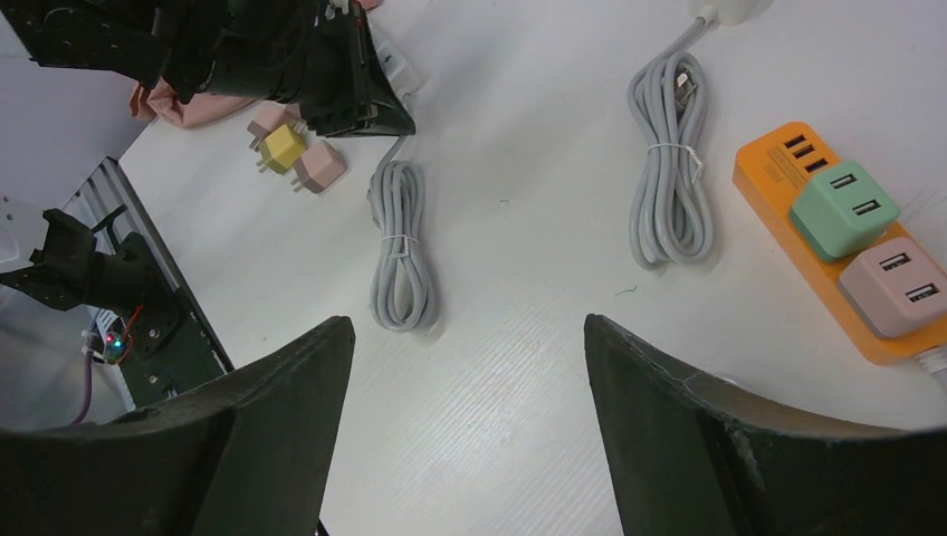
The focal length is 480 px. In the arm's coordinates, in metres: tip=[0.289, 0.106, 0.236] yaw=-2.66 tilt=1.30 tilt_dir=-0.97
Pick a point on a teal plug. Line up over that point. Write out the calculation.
Teal plug: pixel (843, 212)
Spot straight below the gripper: (593, 404)
Offset right in the image ≈ 0.150 m
Offset up in the image ≈ 0.080 m
Image right, in the arm's axes = (cos(yaw), sin(yaw)) = (cos(-2.66), sin(-2.66)) = (-0.886, -0.463)
Image up, in the arm's axes = (-sin(yaw), cos(yaw)) = (0.463, -0.886)
Move = offset right × image right + offset up × image up = 0.150 × (-0.886, -0.463) + 0.080 × (0.463, -0.886) = (-0.096, -0.140) m
New position = tip + move = (0.289, 0.106) + (-0.096, -0.140) = (0.193, -0.034) m
Length of the move = √((-0.096)² + (-0.140)²) = 0.170 m
Lined up to begin with (within 0.02 m)? 0.170 ≥ 0.02, so no
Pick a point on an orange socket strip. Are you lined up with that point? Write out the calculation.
Orange socket strip: pixel (774, 172)
Spot straight below the gripper: (593, 404)
Offset right in the image ≈ 0.137 m
Offset up in the image ≈ 0.137 m
Image right, in the arm's axes = (cos(yaw), sin(yaw)) = (cos(-2.66), sin(-2.66)) = (-0.886, -0.463)
Image up, in the arm's axes = (-sin(yaw), cos(yaw)) = (0.463, -0.886)
Move = offset right × image right + offset up × image up = 0.137 × (-0.886, -0.463) + 0.137 × (0.463, -0.886) = (-0.058, -0.185) m
New position = tip + move = (0.289, 0.106) + (-0.058, -0.185) = (0.231, -0.079) m
Length of the move = √((-0.058)² + (-0.185)²) = 0.194 m
Lined up (within 0.02 m)? 0.194 ≥ 0.02, so no
